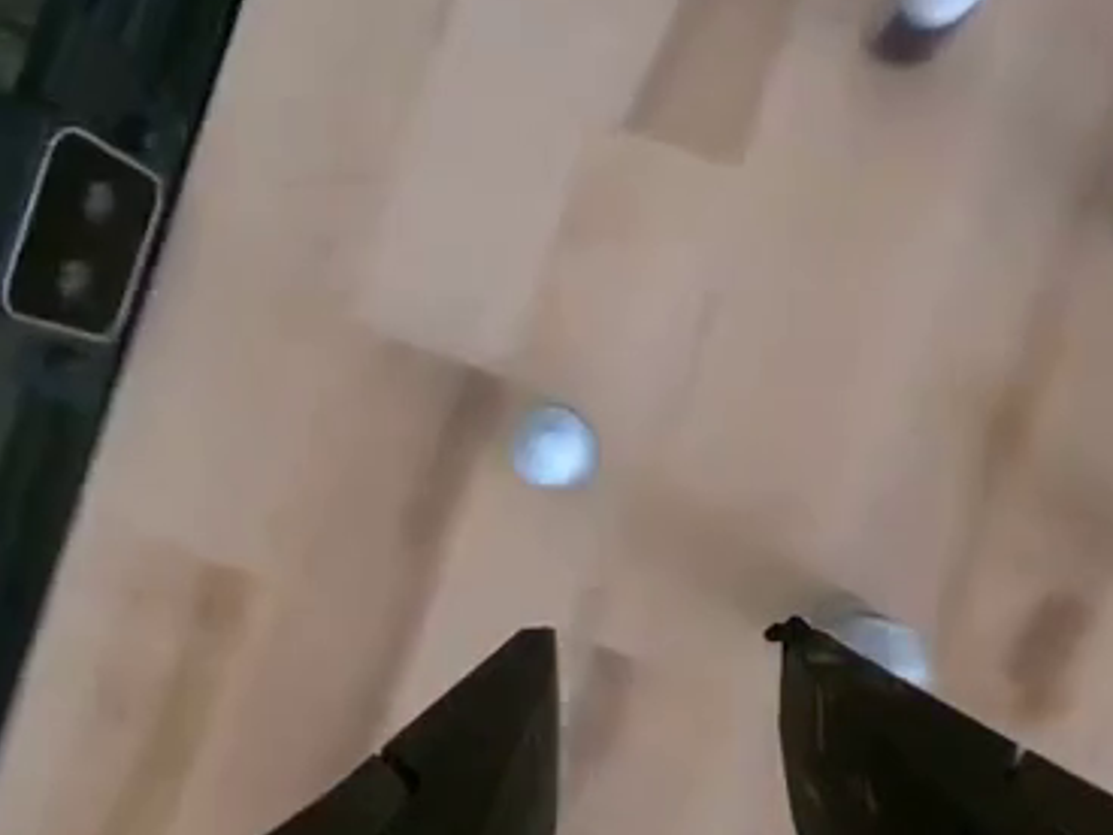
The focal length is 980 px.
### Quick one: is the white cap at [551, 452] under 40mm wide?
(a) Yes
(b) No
(a) Yes

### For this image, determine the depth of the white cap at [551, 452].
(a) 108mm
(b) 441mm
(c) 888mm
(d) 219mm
(d) 219mm

